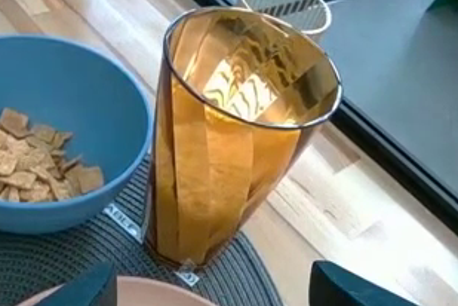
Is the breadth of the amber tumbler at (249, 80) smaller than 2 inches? no
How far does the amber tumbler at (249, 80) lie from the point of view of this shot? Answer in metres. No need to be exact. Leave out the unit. 0.27
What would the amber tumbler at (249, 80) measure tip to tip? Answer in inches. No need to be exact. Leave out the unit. 5
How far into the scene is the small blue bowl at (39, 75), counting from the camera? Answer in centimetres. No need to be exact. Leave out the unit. 35
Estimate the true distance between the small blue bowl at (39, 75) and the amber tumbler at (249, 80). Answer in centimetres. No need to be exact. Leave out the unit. 17
